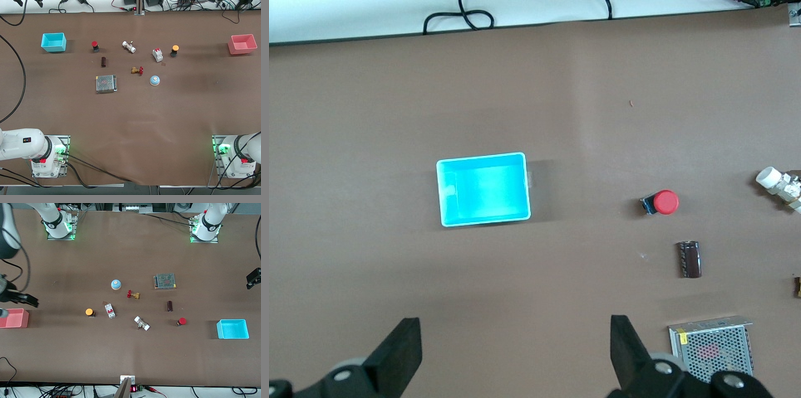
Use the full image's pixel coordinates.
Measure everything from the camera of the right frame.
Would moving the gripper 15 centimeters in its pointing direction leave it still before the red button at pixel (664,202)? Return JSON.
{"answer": true}
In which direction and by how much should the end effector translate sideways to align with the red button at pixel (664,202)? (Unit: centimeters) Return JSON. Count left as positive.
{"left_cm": -20.8}
